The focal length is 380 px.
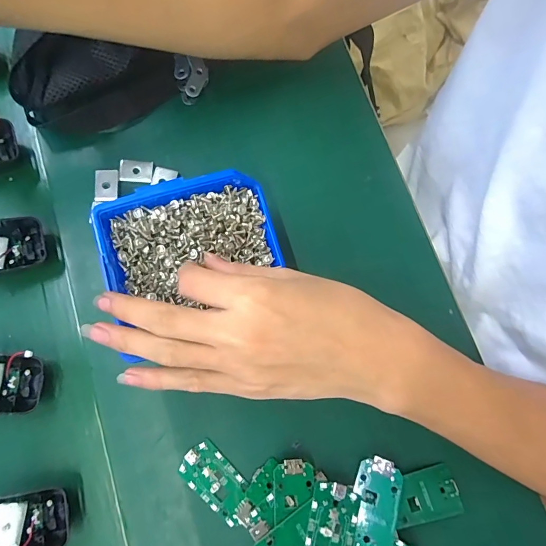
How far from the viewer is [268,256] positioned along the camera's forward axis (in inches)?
11.00

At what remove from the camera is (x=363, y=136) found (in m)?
0.351

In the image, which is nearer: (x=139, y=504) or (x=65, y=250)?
(x=139, y=504)

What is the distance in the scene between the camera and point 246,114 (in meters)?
0.352

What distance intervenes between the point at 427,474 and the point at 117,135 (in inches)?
14.69

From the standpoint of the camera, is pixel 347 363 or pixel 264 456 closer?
pixel 347 363

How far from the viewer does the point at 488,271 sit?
32.2cm

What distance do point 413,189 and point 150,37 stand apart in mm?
283

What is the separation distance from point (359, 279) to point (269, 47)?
0.205 metres

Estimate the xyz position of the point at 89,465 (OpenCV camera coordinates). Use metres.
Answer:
(-0.144, 0.149, 0.282)

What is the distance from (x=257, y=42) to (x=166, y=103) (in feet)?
0.314

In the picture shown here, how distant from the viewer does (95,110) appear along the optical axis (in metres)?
0.321

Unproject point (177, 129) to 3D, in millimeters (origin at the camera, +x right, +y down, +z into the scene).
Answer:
(-90, -132, 348)

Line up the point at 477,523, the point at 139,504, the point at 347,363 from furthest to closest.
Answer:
the point at 477,523 → the point at 139,504 → the point at 347,363

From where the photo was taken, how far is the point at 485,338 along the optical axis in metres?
0.363

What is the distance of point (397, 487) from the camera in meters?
0.273

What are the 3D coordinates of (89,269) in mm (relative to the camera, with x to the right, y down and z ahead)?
(-156, -3, 308)

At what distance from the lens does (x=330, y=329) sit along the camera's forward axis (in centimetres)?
20.3

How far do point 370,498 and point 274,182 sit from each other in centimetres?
25.6

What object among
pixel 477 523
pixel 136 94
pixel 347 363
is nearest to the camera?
pixel 347 363

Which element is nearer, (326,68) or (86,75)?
(86,75)

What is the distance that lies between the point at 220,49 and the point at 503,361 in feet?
1.148

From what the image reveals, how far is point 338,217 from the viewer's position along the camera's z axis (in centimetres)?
34.7
